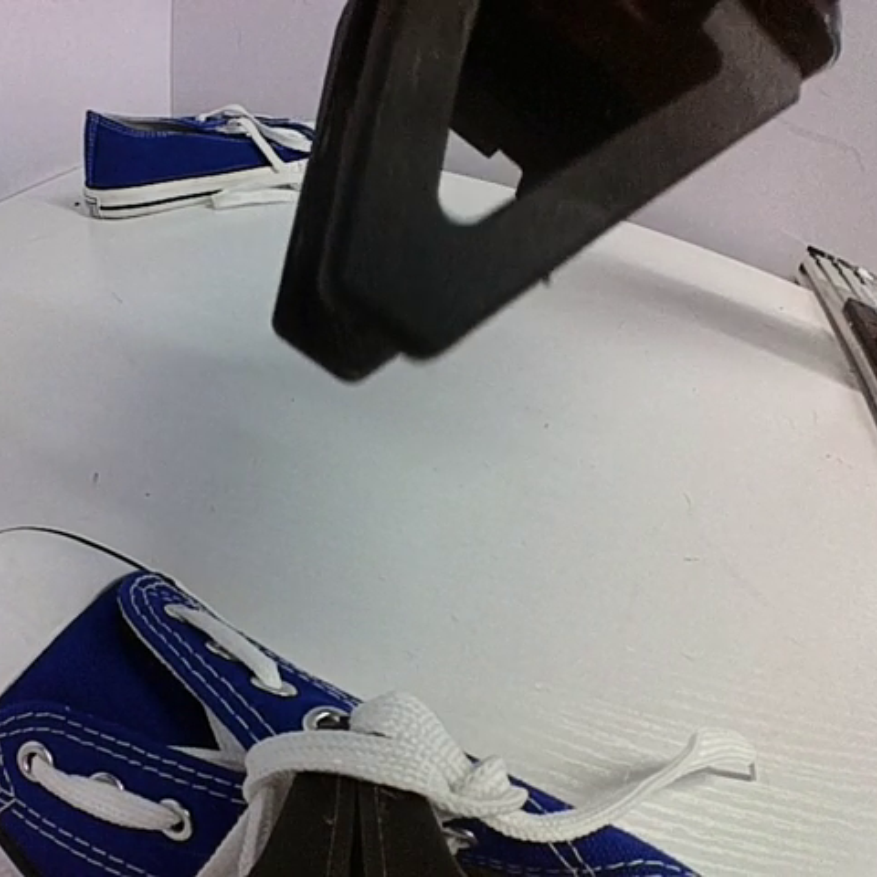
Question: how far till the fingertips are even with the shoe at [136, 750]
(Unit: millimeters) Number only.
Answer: 9

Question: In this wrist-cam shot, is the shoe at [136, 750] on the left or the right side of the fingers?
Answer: left

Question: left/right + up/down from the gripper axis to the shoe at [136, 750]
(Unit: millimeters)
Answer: 47 to the left and 21 down

